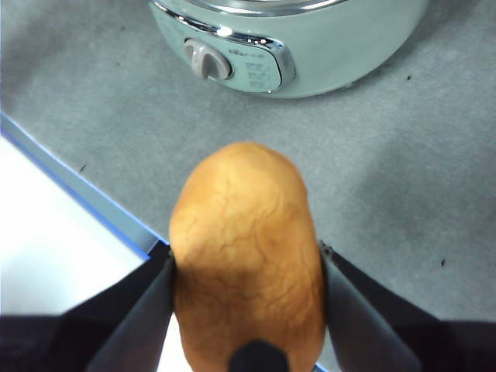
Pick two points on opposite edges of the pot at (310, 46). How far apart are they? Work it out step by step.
Physical size ≈ 18.7 cm
Edges: (173, 49), (397, 49)
Apparent size = 397 - 173 = 224 px
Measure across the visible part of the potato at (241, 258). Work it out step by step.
Physical size ≈ 4.7 cm
Edges: (176, 264), (319, 253)
Apparent size = √((319 - 176)² + (264 - 253)²) = 143 px
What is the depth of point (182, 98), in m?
0.362
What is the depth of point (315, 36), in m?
0.234
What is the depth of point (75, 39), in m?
0.398
